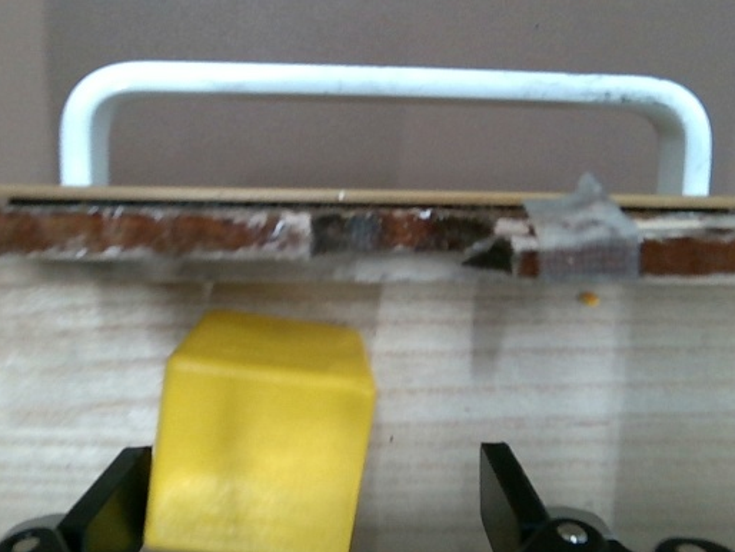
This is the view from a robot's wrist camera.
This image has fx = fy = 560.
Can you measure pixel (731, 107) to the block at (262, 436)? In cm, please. 29.9cm
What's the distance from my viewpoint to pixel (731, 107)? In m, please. 0.292m
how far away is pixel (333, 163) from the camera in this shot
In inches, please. 11.0in
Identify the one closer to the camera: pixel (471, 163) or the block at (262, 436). the block at (262, 436)
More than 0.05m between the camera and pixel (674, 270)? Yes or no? yes
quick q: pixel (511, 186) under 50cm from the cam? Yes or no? yes
